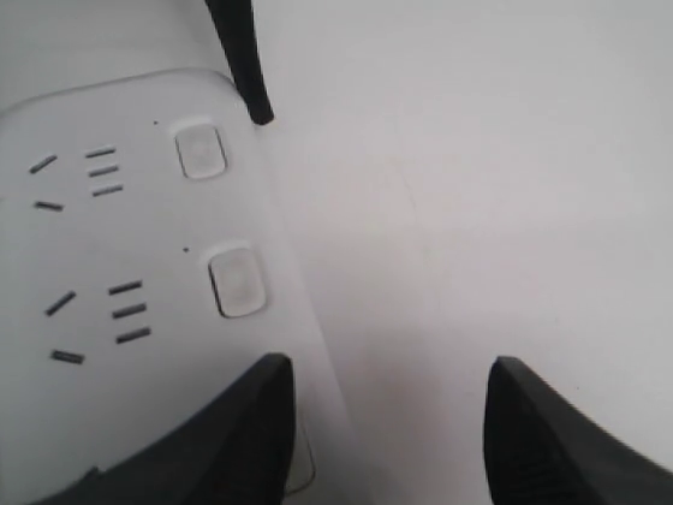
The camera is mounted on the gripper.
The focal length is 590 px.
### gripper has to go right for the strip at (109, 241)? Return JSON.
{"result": false}

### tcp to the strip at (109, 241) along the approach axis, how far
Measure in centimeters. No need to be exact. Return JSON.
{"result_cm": 4}

